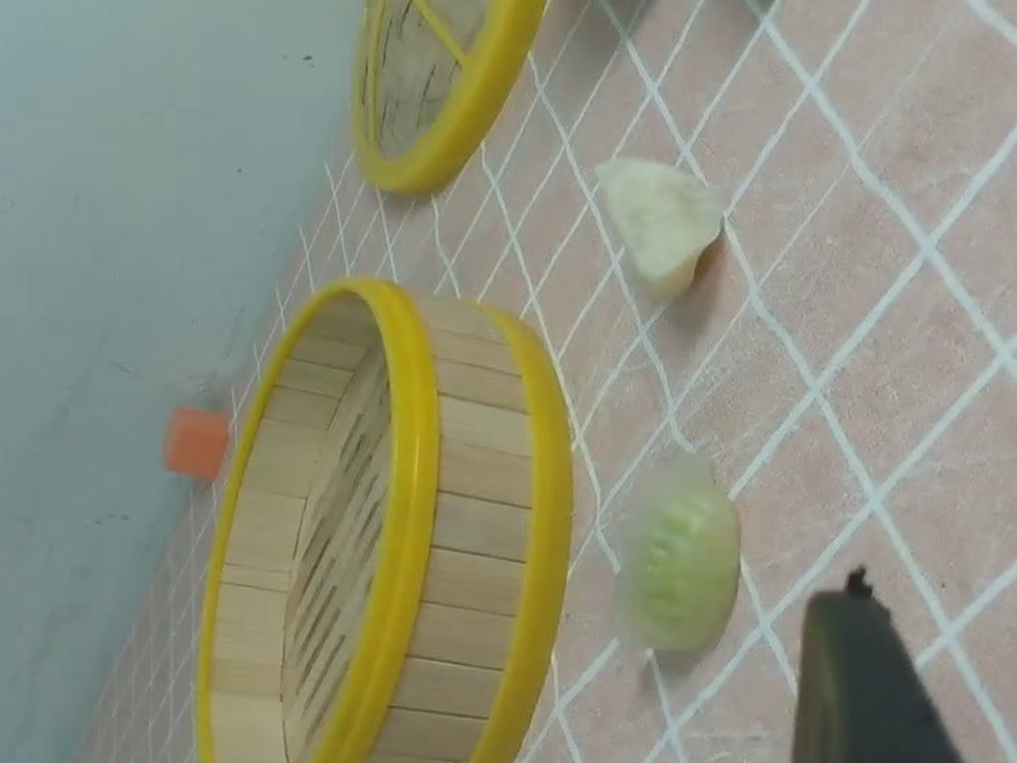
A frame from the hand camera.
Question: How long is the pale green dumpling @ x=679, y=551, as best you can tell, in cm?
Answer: Somewhere around 6.2 cm.

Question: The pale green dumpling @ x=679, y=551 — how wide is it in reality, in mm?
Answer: I'd put it at 34 mm.

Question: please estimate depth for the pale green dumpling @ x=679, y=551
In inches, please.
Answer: It's 14.0 in away.

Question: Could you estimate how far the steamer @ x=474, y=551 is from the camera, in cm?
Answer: About 43.0 cm from the camera.

